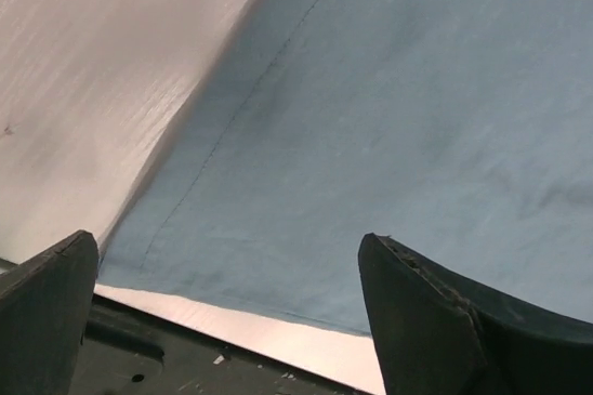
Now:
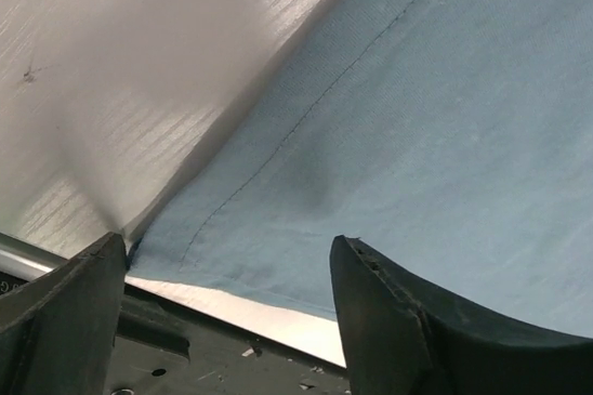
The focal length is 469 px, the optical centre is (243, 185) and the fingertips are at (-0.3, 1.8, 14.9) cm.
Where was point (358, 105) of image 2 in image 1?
[260, 130]
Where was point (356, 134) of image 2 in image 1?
[264, 154]
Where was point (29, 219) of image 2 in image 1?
[17, 243]
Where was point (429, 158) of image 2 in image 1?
[331, 168]
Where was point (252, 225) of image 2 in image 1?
[196, 235]
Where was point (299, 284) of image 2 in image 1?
[248, 286]
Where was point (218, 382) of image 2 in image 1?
[197, 392]
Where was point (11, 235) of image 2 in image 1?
[4, 258]
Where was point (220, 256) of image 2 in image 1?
[173, 264]
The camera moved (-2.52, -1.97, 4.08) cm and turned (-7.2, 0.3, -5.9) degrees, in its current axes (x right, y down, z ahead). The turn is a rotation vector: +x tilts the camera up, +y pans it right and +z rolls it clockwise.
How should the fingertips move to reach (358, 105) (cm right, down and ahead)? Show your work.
In image 1: (260, 130)
Lens distortion: small
Corrected for the turn = (260, 130) rotated by (7.2, -0.3, 5.9) degrees = (267, 71)
Parallax in x = 267 − 358 = -91 px
Pixels from centre = 267 − 243 = 24 px
Depth = (focal length × move right − pixels from centre × move ahead) ÷ parallax = (469 × (-2.52) − 24 × 4.08) ÷ (-91) = (-1181.88 − 97.92) ÷ (-91) = -1279.8 ÷ (-91) = 14.1 cm
Right of the camera = (x − centre x) × depth ÷ focal length = (358 − 243) × 14.1 ÷ 469 = 3.5 cm
Down from the camera = (y − centre y) × depth ÷ focal length = (105 − 185) × 14.1 ÷ 469 = -2.4 cm
From the fingertips = (right, down, depth) − fingertips = (3.5, -2.4, 14.1) − (-0.3, 1.8, 14.9) = (3.8, -4.2, -0.8) cm
Between the fingers? no
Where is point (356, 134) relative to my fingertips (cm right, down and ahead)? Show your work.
In image 1: (264, 154)
Lens distortion: small
Corrected for the turn = (264, 154) rotated by (7.2, -0.3, 5.9) degrees = (268, 96)
Parallax in x = 268 − 356 = -88 px
Pixels from centre = 268 − 243 = 25 px
Depth = (focal length × move right − pixels from centre × move ahead) ÷ parallax = (469 × (-2.52) − 25 × 4.08) ÷ (-88) = (-1181.88 − 102) ÷ (-88) = -1283.88 ÷ (-88) = 14.6 cm
Right of the camera = (x − centre x) × depth ÷ focal length = (356 − 243) × 14.6 ÷ 469 = 3.5 cm
Down from the camera = (y − centre y) × depth ÷ focal length = (134 − 185) × 14.6 ÷ 469 = -1.6 cm
From the fingertips = (right, down, depth) − fingertips = (3.5, -1.6, 14.6) − (-0.3, 1.8, 14.9) = (3.8, -3.4, -0.3) cm
Between the fingers? no
